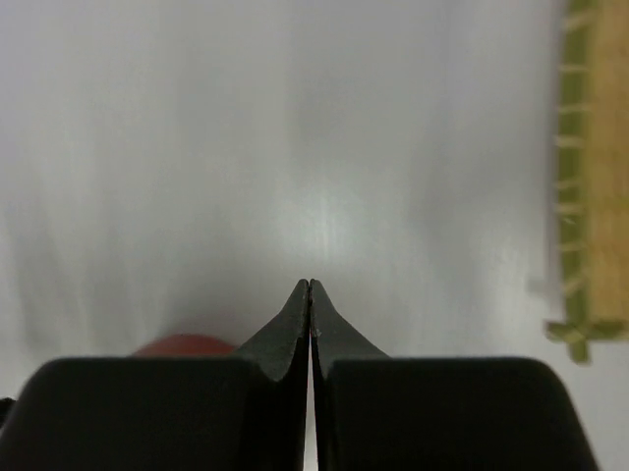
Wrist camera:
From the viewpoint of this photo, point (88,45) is 0.257 metres away.
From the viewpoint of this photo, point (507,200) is 0.193 metres away.
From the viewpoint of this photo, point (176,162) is 0.253 metres away.
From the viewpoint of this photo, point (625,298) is 0.170 metres away.
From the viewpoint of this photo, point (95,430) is 0.030 metres away.
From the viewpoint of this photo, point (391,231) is 0.216 metres away.
